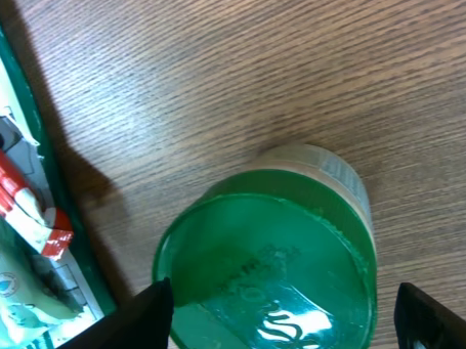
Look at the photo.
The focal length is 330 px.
**Question:** If you widened the canvas to add room next to the mint wipes pack at pixel [35, 298] on the side away from the green-lidded cup at pixel [264, 258], which edge would you extend, right or left?
[a] left
[b] right
**Answer:** a

**Question:** Is it true that the mint wipes pack at pixel [35, 298] is closer to the camera than the green-lidded cup at pixel [264, 258]?
[a] yes
[b] no
**Answer:** b

**Question:** Which way would a fan aimed from the green-lidded cup at pixel [264, 258] at the mint wipes pack at pixel [35, 298] push the air, right or left as seen by the camera?
[a] right
[b] left
**Answer:** b

